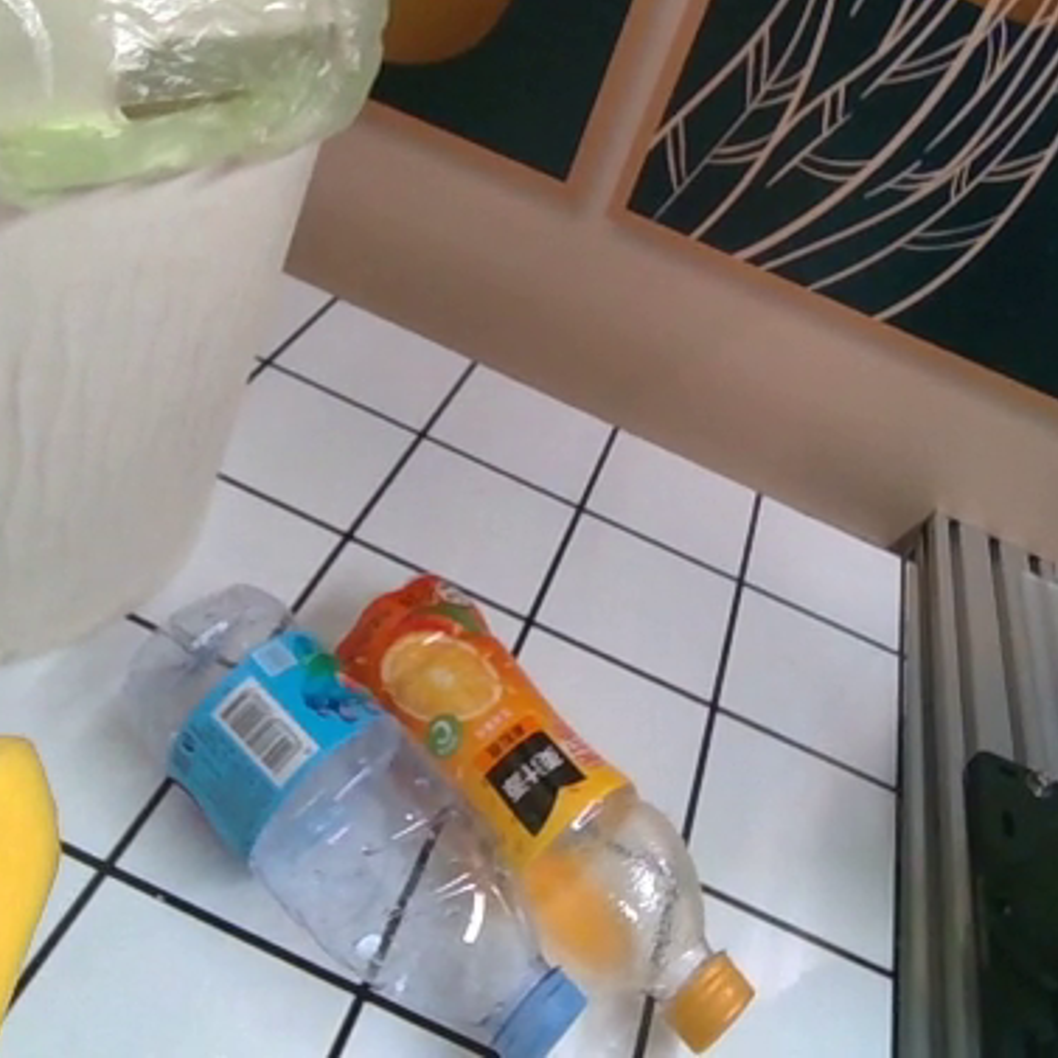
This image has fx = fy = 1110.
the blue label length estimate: 0.065 m
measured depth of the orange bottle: 0.401 m
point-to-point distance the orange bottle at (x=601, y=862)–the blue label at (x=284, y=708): 0.127 m
